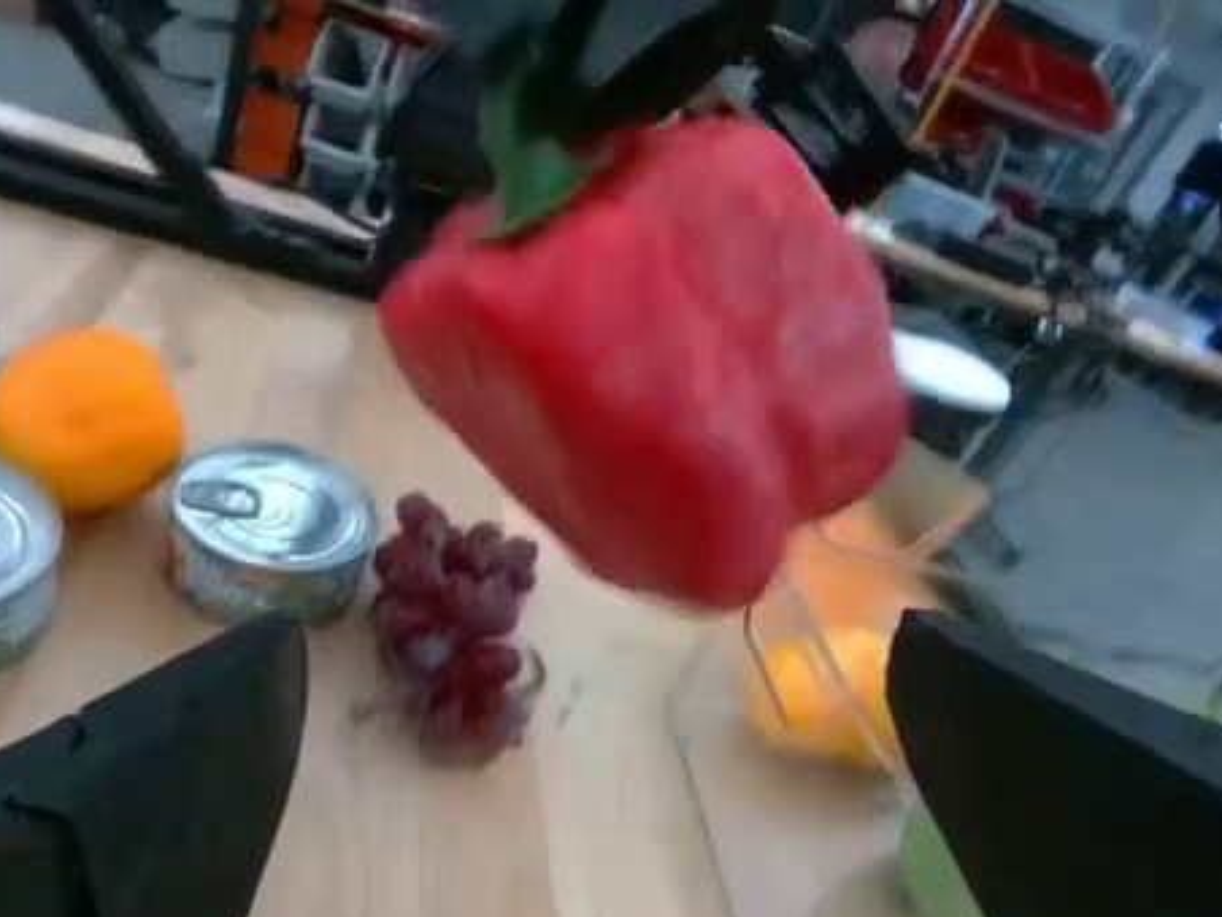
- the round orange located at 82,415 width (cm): 7.1
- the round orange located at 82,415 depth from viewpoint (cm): 32.8
